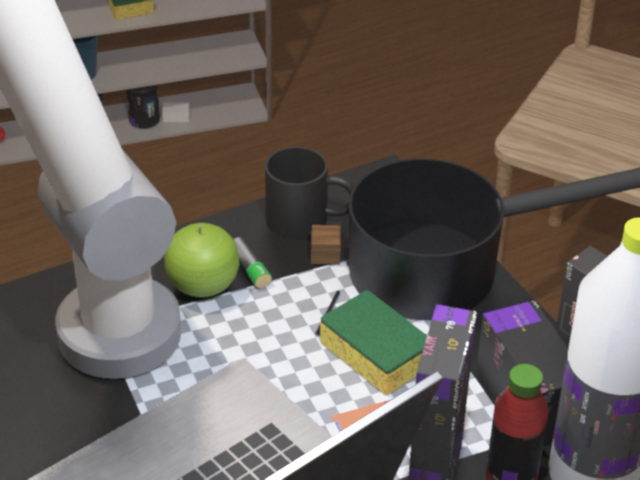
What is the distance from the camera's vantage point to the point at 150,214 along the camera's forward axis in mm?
1407

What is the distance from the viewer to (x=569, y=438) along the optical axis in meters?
1.359

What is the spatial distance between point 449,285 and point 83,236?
0.406 metres

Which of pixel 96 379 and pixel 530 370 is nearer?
pixel 530 370

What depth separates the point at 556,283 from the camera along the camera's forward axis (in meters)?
3.047

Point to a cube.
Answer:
[325, 244]

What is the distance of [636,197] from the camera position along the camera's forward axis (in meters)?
2.545

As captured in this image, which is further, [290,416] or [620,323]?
[290,416]

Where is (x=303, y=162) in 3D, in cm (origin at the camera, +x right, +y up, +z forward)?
(-1.9, 9.1, 170.1)

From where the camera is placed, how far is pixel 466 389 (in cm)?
137.2

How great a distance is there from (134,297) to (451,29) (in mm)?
2447

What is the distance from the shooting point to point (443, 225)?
5.582ft

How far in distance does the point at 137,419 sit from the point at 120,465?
61mm

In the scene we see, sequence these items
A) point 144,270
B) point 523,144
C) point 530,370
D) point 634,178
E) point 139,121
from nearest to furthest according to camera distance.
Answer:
point 530,370 → point 144,270 → point 634,178 → point 523,144 → point 139,121

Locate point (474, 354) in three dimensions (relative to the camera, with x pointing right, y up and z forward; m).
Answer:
(0.165, -0.122, 1.548)

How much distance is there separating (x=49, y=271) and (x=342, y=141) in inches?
72.10

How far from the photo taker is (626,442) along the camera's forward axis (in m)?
1.336

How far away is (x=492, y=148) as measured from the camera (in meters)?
3.402

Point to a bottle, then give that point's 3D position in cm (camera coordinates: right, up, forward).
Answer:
[518, 427], at (18.3, -17.3, 133.9)
